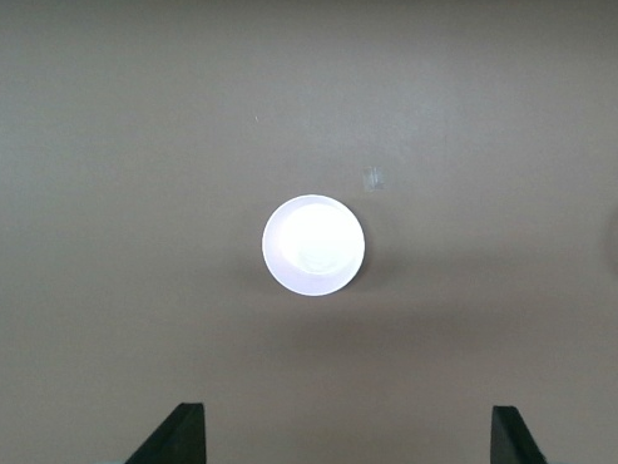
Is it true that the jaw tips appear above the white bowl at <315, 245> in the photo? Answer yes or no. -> No
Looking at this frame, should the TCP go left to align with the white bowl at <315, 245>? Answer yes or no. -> Yes
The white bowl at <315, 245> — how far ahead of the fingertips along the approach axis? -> Approx. 444 mm
